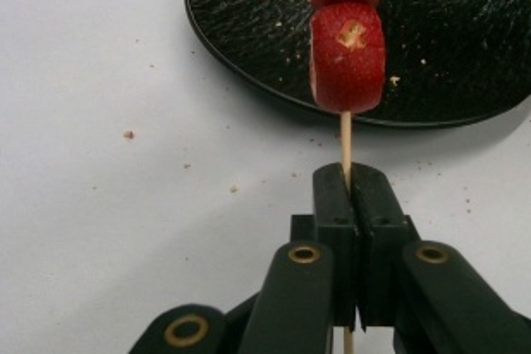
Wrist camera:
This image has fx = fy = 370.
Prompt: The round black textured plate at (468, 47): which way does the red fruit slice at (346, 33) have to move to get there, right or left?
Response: right

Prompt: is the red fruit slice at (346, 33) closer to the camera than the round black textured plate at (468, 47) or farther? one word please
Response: closer

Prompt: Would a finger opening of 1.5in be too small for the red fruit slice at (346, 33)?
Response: no

